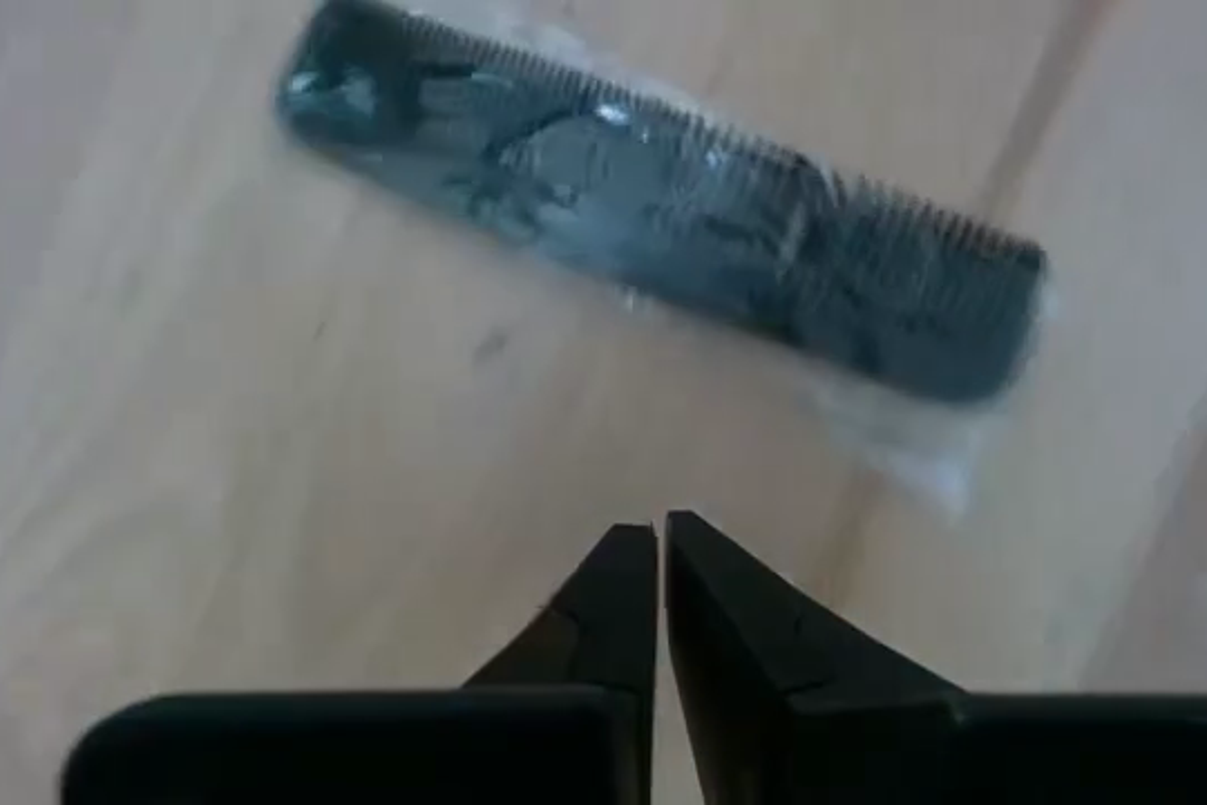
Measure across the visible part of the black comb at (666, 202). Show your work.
Actual size: about 13.0 cm
Edge pixels: (295, 62), (1027, 338)
Size in the image = sqrt((1027 - 295)^2 + (338 - 62)^2) = 782 px
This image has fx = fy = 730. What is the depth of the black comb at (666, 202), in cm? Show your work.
Distance = focal length * actual size / size in the image = 730 * 13.0 / 782 = 12.1 cm
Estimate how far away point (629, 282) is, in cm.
12.0
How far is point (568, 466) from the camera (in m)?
0.123
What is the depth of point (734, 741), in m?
0.072
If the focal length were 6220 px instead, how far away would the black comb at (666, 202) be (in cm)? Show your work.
Distance = focal length * actual size / size in the image = 6220 * 13.0 / 782 = 103.4 cm
